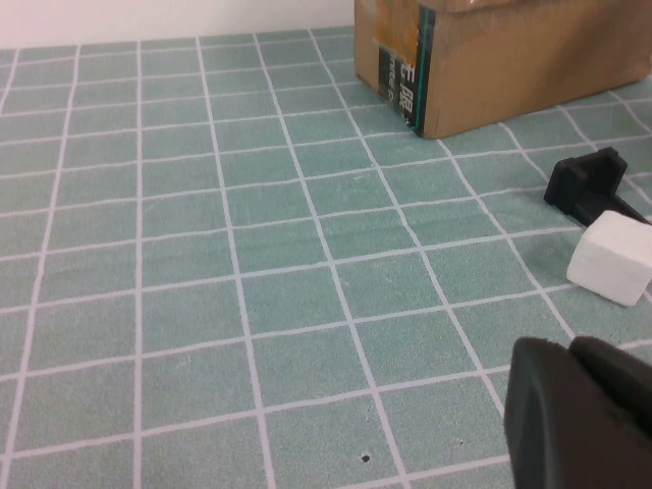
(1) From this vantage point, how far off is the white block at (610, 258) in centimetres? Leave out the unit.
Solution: 28.7
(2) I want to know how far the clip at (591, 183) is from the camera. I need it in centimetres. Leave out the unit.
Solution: 34.7
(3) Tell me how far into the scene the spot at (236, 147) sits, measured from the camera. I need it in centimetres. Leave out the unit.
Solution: 40.1
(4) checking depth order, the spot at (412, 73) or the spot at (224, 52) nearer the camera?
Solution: spot at (412, 73)
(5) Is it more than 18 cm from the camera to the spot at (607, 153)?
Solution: Yes
